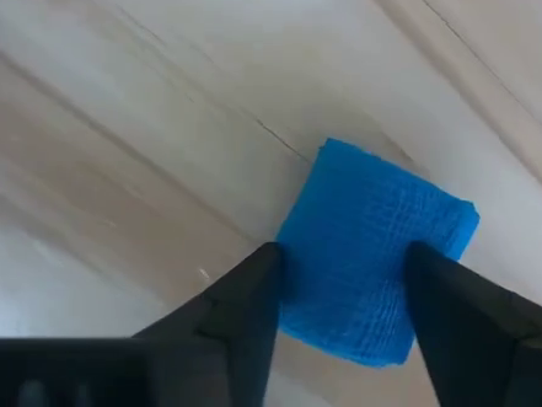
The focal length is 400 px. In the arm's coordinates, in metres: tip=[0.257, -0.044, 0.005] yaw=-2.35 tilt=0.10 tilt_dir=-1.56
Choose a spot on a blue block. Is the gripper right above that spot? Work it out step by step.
Blue block: pixel (382, 241)
Spot straight below the gripper: (342, 255)
Offset right in the image ~ 0.009 m
Offset up in the image ~ 0.006 m
Image right, in the arm's axes = (cos(yaw), sin(yaw)) = (cos(-2.35), sin(-2.35)) = (-0.703, -0.711)
Image up, in the arm's axes = (-sin(yaw), cos(yaw)) = (0.711, -0.703)
Move = offset right * image right + offset up * image up = 0.009 * (-0.703, -0.711) + 0.006 * (0.711, -0.703) = (-0.002, -0.011) m
New position = tip + move = (0.257, -0.044) + (-0.002, -0.011) = (0.255, -0.055) m
Length of the move = sqrt((-0.002)**2 + (-0.011)**2) = 0.011 m
Lined up (within 0.02 m)? 0.011 < 0.02, so yes
